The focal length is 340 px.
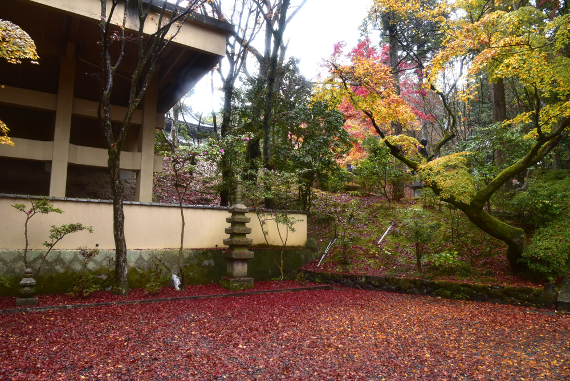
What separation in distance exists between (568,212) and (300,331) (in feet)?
21.8

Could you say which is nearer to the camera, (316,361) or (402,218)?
(316,361)

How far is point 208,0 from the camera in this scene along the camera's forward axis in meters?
7.34

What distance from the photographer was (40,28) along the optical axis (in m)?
8.00

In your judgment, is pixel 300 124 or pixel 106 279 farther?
pixel 300 124

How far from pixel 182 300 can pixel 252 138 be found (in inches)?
213

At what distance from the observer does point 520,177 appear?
35.8 ft

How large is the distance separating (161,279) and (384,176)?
29.2 ft

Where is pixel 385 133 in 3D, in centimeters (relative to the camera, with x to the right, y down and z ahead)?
(464, -264, 1566)

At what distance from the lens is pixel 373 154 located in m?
12.7

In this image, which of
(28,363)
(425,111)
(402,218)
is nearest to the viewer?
(28,363)

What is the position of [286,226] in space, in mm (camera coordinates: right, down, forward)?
(53, 960, 9016)

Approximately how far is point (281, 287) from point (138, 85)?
24.4 ft

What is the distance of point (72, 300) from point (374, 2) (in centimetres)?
1149

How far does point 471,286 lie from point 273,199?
5723 millimetres

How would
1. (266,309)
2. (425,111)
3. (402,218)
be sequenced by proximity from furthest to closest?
1. (425,111)
2. (402,218)
3. (266,309)

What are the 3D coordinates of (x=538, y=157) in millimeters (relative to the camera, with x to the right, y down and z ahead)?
(5269, -692, 7055)

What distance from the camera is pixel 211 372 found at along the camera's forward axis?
3285 millimetres

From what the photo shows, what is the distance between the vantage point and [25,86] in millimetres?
10016

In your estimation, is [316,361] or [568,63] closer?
[316,361]

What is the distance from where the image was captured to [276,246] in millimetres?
9492

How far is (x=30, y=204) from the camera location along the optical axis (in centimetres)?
610

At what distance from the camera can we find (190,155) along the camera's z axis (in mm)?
7133
